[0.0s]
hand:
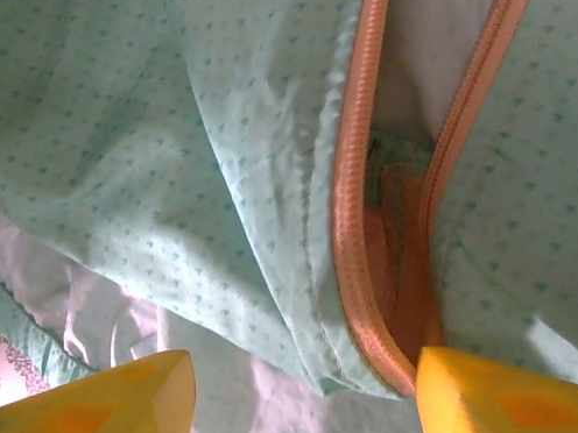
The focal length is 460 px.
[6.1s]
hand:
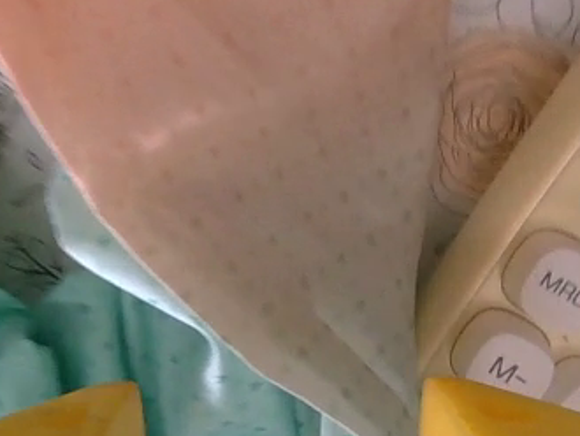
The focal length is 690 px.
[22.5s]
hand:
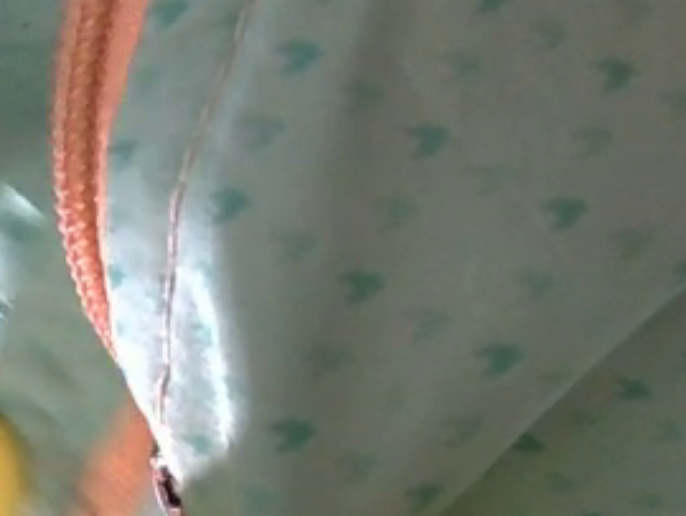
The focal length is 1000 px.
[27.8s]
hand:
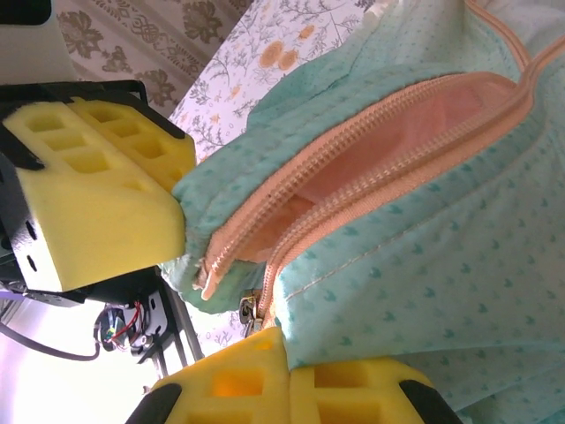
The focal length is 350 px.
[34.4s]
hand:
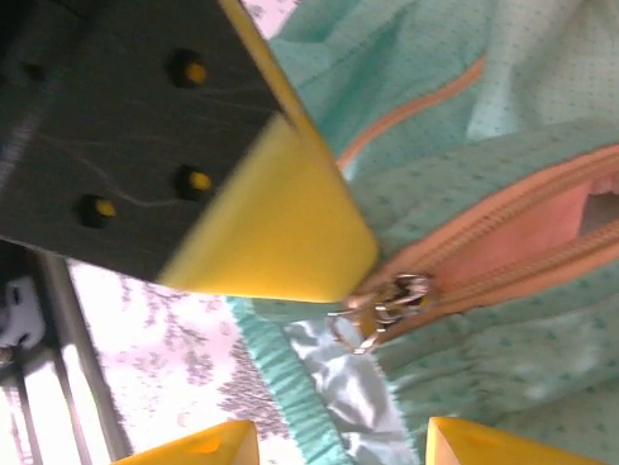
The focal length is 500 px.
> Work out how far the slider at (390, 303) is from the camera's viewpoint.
0.104 m, roughly.
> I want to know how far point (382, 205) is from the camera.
0.108 m.
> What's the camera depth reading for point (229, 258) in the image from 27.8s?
That's 0.084 m.
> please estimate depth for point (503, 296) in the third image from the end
Looks like 0.072 m.
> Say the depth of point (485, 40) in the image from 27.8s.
Around 0.240 m.
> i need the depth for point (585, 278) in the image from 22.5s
Roughly 0.073 m from the viewpoint.
